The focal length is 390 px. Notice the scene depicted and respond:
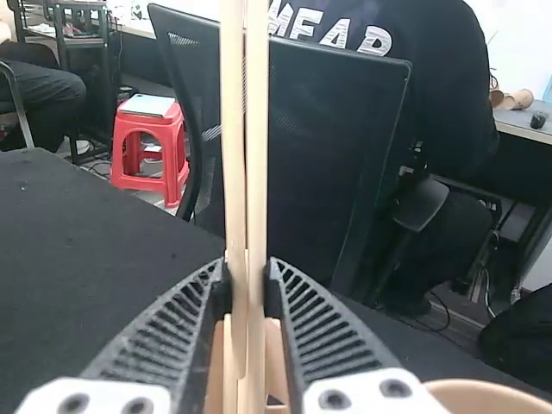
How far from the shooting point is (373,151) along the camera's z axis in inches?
22.52

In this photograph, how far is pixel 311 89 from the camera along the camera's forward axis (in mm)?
557

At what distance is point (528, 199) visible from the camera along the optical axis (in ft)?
4.901

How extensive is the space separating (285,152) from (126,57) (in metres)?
1.729

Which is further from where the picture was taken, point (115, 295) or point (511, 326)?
point (511, 326)

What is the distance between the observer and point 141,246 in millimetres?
399

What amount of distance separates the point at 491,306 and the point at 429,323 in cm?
29.0

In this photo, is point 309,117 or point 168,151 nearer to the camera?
point 309,117

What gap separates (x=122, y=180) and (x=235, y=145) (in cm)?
162.7

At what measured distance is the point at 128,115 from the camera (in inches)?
59.89

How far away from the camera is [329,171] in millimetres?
614

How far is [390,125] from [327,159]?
108mm

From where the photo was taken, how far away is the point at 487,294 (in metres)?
1.487

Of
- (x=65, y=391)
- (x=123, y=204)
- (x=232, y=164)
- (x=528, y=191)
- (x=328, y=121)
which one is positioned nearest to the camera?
(x=65, y=391)

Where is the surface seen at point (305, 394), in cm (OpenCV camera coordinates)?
(0.7, 3.7, 7.6)

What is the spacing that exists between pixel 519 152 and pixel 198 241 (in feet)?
4.653

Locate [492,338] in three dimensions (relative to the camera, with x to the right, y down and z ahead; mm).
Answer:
(704, 432, 1247)

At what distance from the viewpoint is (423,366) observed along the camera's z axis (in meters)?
0.354

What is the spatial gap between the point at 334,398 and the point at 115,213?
0.407 metres

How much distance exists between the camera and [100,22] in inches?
68.79

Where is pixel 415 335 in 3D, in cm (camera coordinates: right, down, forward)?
(14.3, 13.1, 38.9)

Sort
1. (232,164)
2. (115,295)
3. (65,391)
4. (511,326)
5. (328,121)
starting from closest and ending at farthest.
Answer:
(65,391)
(232,164)
(115,295)
(328,121)
(511,326)

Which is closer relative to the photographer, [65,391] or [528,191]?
[65,391]
